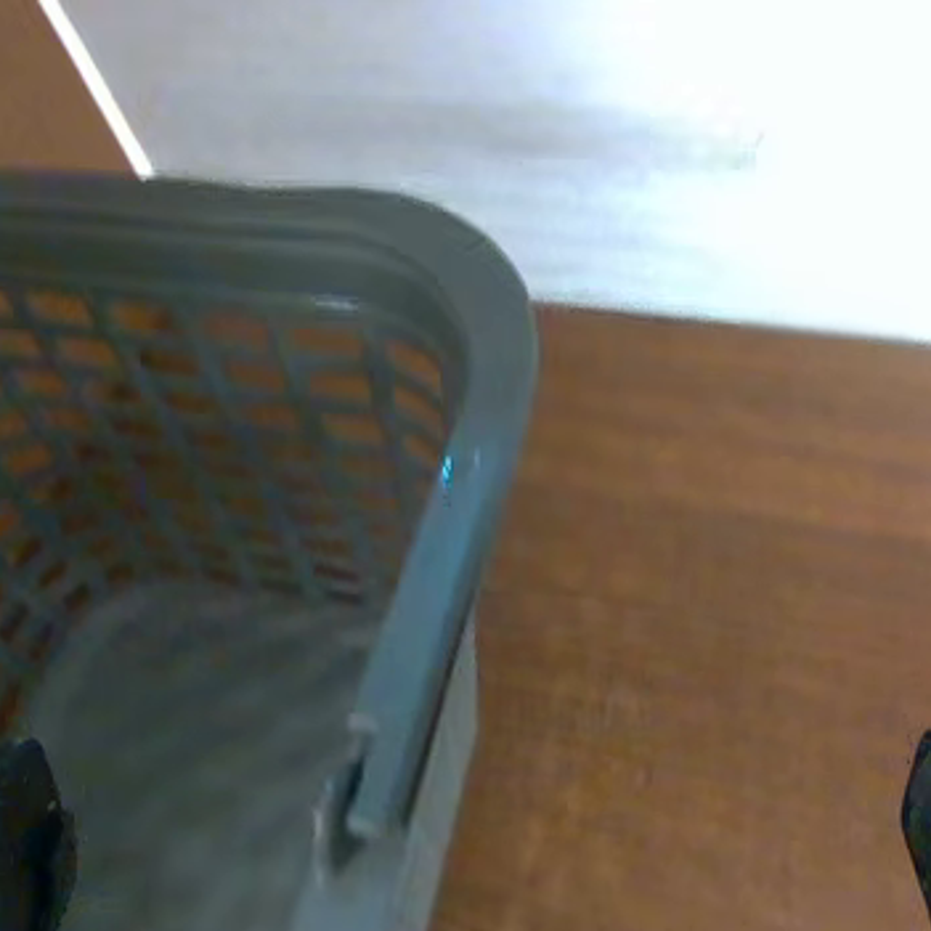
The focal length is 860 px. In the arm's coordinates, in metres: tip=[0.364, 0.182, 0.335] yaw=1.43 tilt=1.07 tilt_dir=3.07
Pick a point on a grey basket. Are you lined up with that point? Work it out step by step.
Grey basket: at (468, 346)
Going straight down, the gripper lands: below the picture
Gap right in the picture ≈ -0.013 m
Gap up in the picture ≈ 0.128 m
Picture right, in the arm's axes = (cos(yaw), sin(yaw)) = (cos(1.43), sin(1.43)) = (0.140, 0.990)
Picture up, in the arm's axes = (-sin(yaw), cos(yaw)) = (-0.990, 0.140)
Move = gap right × picture right + gap up × picture up = -0.013 × (0.140, 0.990) + 0.128 × (-0.990, 0.140) = (-0.129, 0.005) m
Goal = tip + move = (0.364, 0.182) + (-0.129, 0.005) = (0.235, 0.187) m
Distance to move = √((-0.129)² + 0.005²) = 0.129 m
Lined up (within 0.02 m)? 0.129 ≥ 0.02, so no
